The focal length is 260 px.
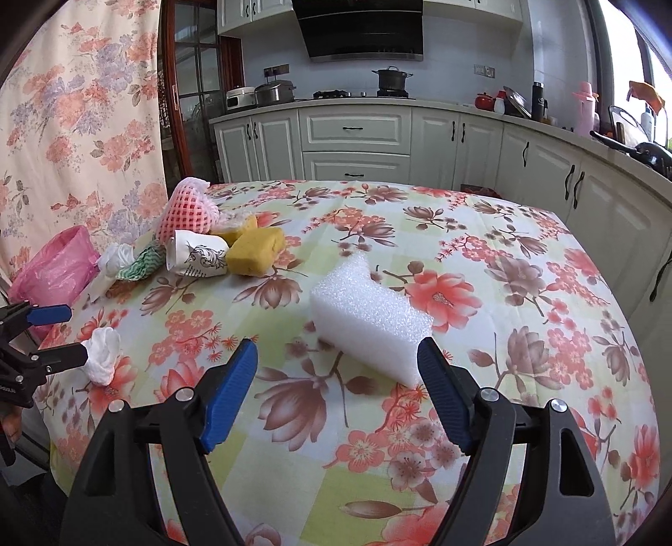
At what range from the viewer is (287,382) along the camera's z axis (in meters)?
0.174

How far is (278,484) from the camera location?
116 mm

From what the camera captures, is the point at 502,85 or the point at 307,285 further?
the point at 502,85

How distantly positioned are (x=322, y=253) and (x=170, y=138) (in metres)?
2.130

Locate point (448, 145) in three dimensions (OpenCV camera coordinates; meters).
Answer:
(0.682, -0.814, 1.336)

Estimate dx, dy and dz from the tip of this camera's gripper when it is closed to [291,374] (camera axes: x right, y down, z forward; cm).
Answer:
(-3.5, 3.5, 5.1)

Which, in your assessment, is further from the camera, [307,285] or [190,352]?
[307,285]

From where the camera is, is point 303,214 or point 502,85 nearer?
point 303,214

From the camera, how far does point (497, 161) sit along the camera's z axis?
4.208ft

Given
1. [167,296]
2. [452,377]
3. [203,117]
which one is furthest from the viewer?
[203,117]

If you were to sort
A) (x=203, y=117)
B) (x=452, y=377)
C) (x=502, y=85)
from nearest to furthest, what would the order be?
1. (x=452, y=377)
2. (x=502, y=85)
3. (x=203, y=117)

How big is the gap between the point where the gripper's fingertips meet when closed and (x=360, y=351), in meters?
0.049

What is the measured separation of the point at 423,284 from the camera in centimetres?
24.7

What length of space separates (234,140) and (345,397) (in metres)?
2.067

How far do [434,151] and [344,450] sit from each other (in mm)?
1652

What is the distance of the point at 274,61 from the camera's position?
5.404 ft

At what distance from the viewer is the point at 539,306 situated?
209mm

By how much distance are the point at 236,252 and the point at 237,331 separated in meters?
0.086

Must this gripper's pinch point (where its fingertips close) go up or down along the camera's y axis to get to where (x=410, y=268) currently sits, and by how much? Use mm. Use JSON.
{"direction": "up", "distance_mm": 47}

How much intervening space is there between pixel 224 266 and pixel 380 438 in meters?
0.231

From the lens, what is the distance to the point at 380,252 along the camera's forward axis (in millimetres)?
292

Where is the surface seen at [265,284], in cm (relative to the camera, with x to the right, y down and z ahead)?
(-7.4, 0.7, 26.0)

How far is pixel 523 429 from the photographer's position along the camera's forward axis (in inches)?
2.17

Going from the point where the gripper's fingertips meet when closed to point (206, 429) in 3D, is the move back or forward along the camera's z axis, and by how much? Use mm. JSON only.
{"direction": "back", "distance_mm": 69}

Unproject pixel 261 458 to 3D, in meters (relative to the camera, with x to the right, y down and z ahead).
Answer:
(-0.048, 0.114, 0.130)

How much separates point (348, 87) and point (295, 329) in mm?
2154

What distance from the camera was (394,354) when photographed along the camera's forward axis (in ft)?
0.489
